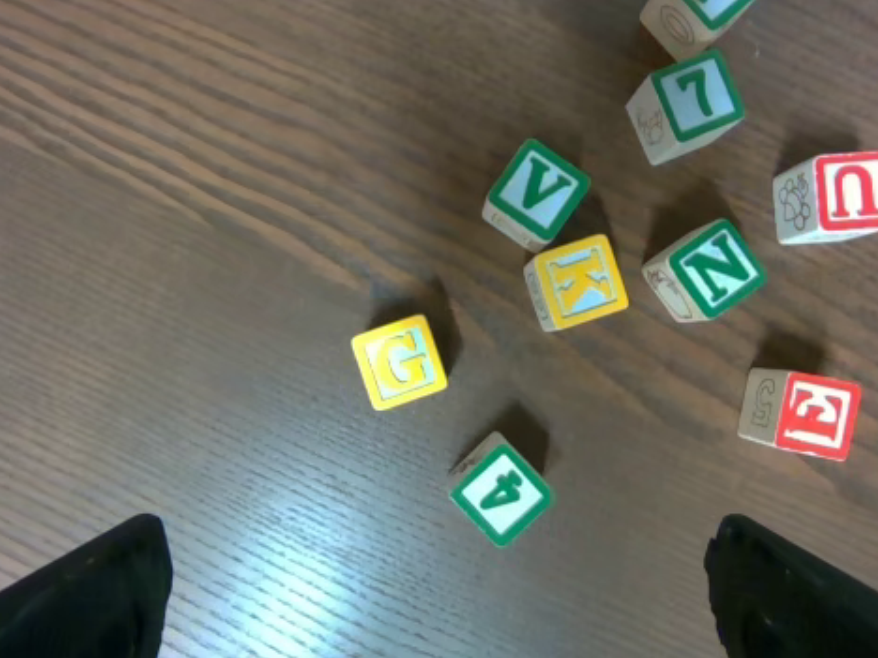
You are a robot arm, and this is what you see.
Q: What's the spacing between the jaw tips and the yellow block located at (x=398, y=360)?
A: roughly 14.0 cm
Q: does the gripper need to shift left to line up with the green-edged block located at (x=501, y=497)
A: no
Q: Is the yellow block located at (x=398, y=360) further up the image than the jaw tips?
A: yes
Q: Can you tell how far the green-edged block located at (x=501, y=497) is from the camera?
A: roughly 23.2 cm
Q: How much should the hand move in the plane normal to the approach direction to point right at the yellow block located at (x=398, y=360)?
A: left: 1.3 cm / down: 3.9 cm
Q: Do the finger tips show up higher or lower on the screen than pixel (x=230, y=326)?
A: lower
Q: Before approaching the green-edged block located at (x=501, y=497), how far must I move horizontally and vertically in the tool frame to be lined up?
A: right: 2.6 cm / down: 8.5 cm
